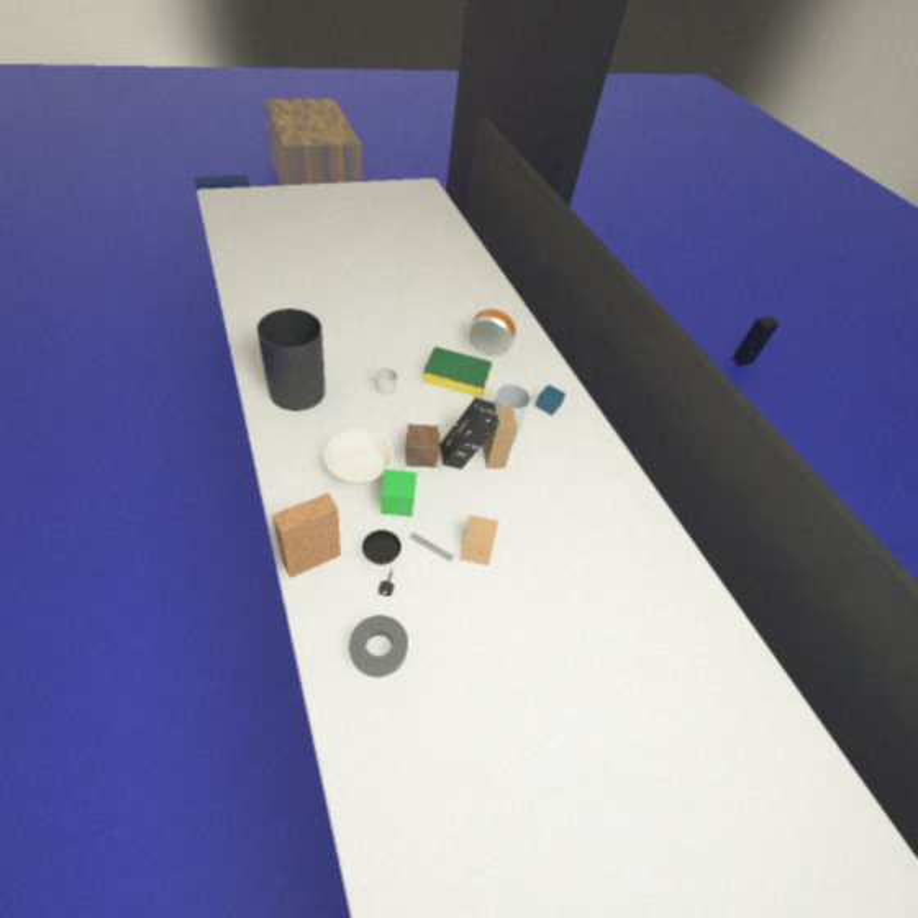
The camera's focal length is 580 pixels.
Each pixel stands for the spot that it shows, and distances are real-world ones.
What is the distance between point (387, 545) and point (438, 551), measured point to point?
Around 7.1 centimeters.
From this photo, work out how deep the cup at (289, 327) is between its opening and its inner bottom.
Around 12.4 centimeters.
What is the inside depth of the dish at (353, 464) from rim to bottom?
Around 2.1 centimeters.
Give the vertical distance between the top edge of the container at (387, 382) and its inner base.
Around 2.5 centimeters.
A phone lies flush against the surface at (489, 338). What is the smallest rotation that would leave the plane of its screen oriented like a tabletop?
Around 90 degrees.
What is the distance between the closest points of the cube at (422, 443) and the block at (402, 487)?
Around 4.5 centimeters.
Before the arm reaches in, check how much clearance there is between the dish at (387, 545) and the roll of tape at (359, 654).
Around 7.4 centimeters.
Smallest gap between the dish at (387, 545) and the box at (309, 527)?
Around 2.8 centimeters.
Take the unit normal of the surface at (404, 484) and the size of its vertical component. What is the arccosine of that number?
Around 0 degrees.
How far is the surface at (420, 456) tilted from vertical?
Around 1 degree.
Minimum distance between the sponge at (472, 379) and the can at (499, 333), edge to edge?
Around 4.3 centimeters.
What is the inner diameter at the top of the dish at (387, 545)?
Around 5.1 centimeters.
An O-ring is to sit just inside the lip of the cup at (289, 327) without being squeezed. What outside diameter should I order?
Around 9.1 centimeters.
